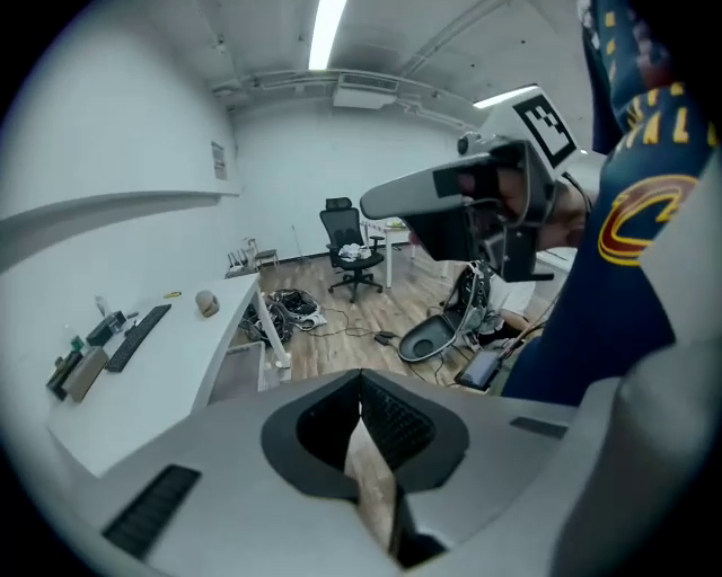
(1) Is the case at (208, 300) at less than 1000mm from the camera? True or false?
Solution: True
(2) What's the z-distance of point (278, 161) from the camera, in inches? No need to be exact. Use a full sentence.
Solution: Relative to the camera, point (278, 161) sits at a depth of 93in.
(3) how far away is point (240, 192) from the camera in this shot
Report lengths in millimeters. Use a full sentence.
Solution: Point (240, 192) appears at a camera distance of 2383mm.
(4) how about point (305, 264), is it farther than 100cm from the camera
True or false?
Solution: True
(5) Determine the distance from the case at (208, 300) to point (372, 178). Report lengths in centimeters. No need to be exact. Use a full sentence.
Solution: The real-world distance between the case at (208, 300) and point (372, 178) is approximately 334cm.
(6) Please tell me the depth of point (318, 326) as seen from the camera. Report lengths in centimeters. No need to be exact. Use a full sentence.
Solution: The camera is separated from point (318, 326) by 157cm.
